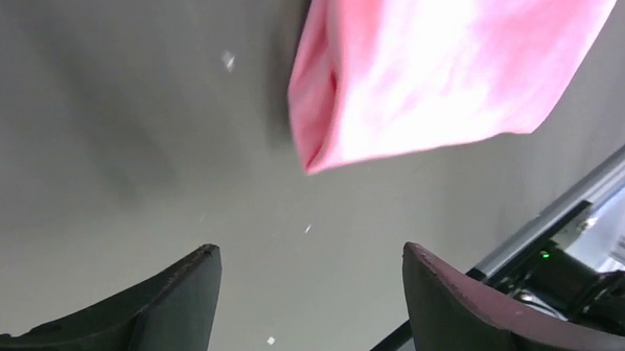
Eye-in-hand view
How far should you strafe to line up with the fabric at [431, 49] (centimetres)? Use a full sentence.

The arm's lateral step to align the jaws with the fabric at [431, 49] is 4.9 cm right.

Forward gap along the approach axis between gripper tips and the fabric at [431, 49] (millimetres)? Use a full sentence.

The approach depth from the fingertips to the fabric at [431, 49] is about 74 mm.

